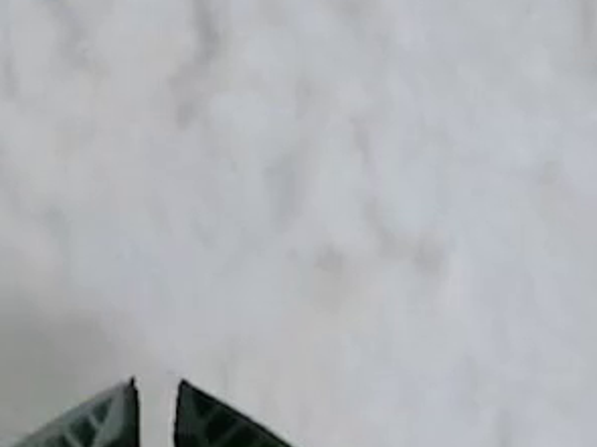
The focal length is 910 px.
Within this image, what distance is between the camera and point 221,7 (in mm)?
169

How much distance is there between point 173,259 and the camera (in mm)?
165

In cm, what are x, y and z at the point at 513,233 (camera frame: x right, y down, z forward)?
(3.6, 0.2, 15.9)

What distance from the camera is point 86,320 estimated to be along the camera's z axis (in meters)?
0.17

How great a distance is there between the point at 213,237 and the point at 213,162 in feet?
0.04

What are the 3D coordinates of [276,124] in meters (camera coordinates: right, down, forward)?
(-0.004, -0.018, 0.166)

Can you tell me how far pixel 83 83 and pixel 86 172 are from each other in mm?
17

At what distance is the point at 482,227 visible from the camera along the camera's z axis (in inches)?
6.30

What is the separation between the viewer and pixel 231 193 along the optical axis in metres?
0.17

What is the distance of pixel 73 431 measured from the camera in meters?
0.11

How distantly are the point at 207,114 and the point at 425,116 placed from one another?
39 millimetres

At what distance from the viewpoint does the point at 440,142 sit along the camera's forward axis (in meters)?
0.16

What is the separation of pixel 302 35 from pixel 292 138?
19 mm

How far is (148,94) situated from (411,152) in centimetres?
4.9

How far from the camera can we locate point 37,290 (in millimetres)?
167

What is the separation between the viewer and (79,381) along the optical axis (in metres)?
0.16

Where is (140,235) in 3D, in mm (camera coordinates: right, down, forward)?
(-29, 2, 166)
